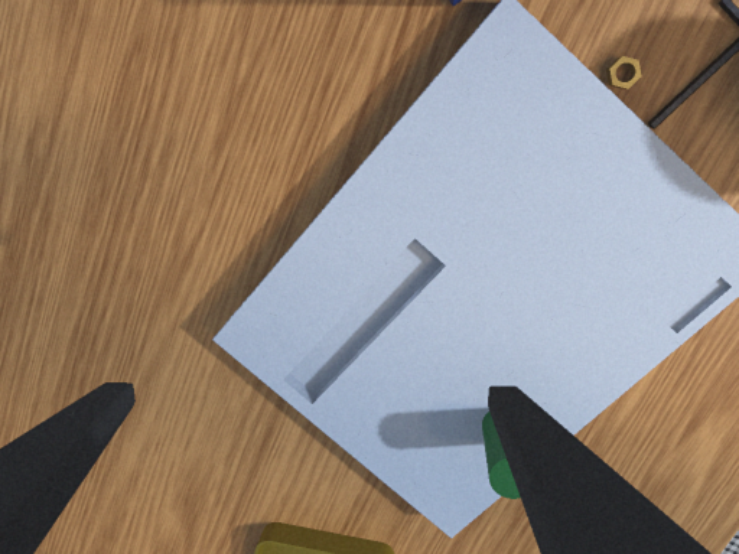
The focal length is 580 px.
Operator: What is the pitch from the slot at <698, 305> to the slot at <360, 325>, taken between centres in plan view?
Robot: 16.2 cm.
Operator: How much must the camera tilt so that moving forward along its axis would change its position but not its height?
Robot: 73°.
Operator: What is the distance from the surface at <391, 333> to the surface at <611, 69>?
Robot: 16.2 cm.
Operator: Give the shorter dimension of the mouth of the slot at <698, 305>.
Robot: 0.7 cm.
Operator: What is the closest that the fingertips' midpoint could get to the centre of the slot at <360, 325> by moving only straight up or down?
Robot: 5.2 cm.
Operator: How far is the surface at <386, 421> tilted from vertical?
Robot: 90°.
